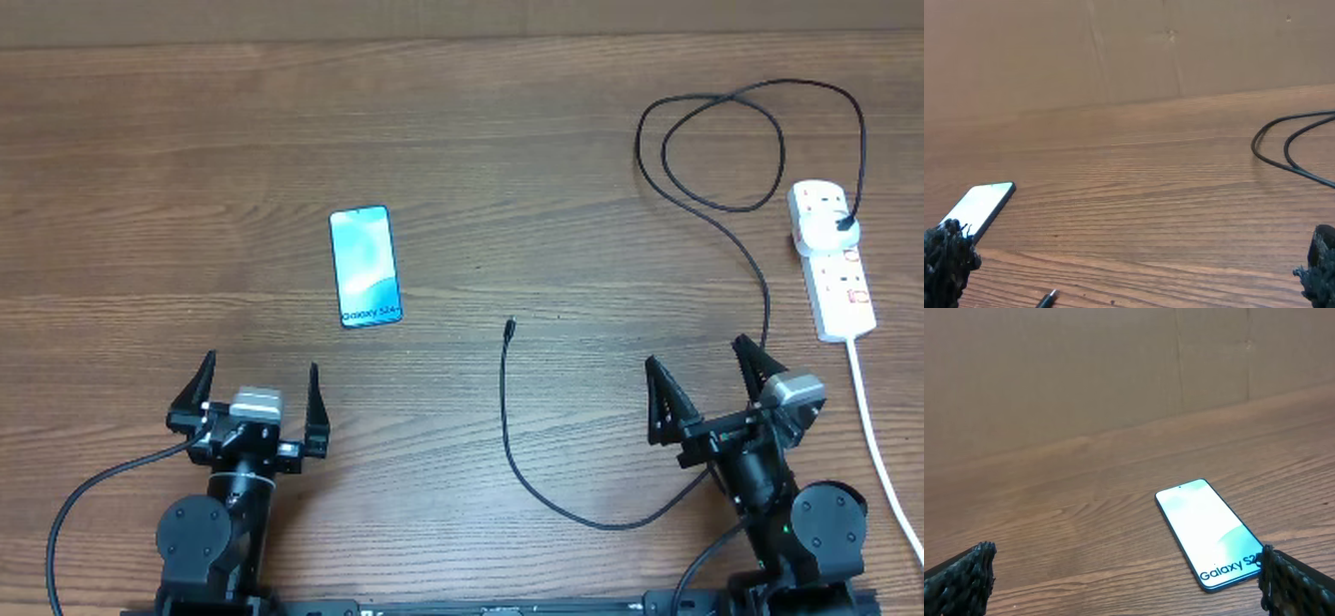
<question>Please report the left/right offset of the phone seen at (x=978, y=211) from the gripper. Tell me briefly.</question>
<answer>For the phone seen at (x=978, y=211): 21.7 cm left.</answer>
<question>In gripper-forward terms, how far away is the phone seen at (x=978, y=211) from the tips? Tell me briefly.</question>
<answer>Approx. 28.7 cm.</answer>
